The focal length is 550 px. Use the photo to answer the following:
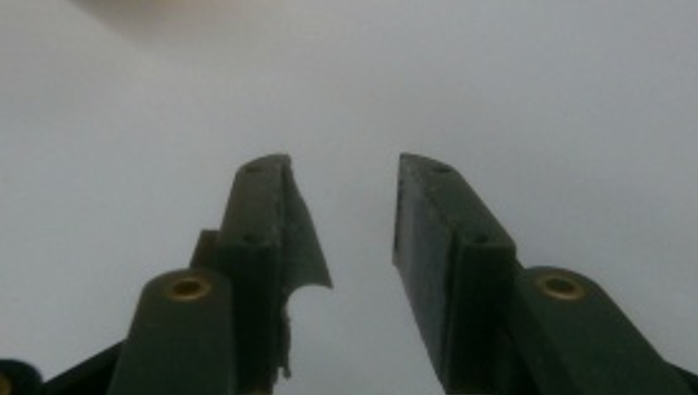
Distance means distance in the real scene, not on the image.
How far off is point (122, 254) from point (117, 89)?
0.224 ft

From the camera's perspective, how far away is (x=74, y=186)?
17.9 centimetres

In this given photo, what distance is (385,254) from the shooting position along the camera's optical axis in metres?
0.17

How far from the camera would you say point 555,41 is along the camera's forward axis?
0.22 metres

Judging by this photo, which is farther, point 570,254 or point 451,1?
point 451,1

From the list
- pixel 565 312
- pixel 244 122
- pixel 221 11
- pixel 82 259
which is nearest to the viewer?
pixel 565 312

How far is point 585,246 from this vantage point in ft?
0.59

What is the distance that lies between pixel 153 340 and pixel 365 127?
0.14 metres

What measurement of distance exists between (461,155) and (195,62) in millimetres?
106

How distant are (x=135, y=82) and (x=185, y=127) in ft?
0.10

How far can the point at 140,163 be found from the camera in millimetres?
185

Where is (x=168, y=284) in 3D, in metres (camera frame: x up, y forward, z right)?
(-0.012, 0.072, -0.024)

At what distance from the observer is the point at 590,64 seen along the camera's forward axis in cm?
21.7

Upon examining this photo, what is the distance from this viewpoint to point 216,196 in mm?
180

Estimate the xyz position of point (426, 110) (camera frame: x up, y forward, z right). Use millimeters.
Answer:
(32, 203, 28)

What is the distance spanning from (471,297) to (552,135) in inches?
5.47

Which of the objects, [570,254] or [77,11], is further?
[77,11]

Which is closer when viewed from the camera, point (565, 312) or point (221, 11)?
point (565, 312)

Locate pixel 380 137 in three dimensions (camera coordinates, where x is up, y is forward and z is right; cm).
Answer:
(2.1, 19.6, 1.1)

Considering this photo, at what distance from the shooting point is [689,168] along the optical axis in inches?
7.78

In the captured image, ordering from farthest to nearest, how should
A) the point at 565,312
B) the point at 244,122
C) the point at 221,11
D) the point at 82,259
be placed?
the point at 221,11 > the point at 244,122 > the point at 82,259 > the point at 565,312

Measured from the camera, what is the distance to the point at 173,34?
0.21 meters
